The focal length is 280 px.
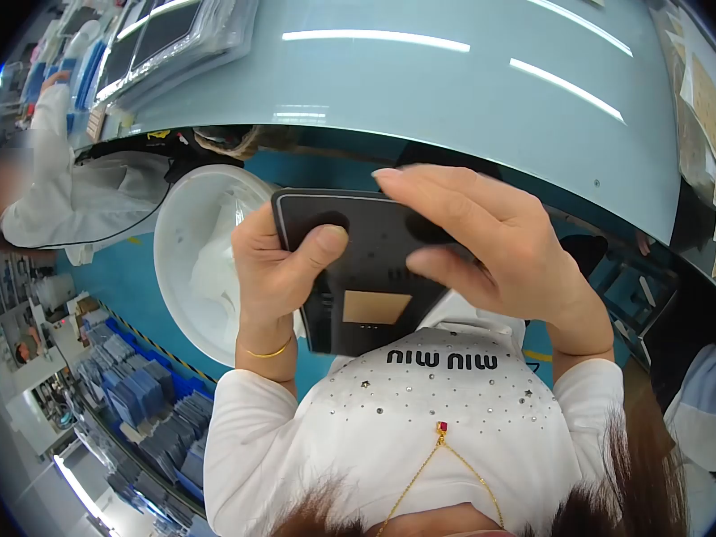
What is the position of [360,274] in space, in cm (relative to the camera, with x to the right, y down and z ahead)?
(0.3, 0.7, 31.2)

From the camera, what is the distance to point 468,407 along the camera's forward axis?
19.4 centimetres

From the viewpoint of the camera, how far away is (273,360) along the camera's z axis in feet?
0.934

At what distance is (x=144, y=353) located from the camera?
65.76 inches

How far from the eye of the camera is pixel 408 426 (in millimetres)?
182

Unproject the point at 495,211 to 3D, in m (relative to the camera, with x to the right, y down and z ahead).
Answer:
(0.068, -0.029, 0.123)

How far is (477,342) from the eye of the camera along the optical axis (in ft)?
0.810

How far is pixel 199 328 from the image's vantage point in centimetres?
71.4

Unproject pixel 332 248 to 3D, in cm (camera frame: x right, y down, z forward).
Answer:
(-1.5, -1.1, 15.6)

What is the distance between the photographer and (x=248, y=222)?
0.156m

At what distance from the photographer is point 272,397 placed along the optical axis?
10.67 inches

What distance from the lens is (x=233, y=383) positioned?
0.261m
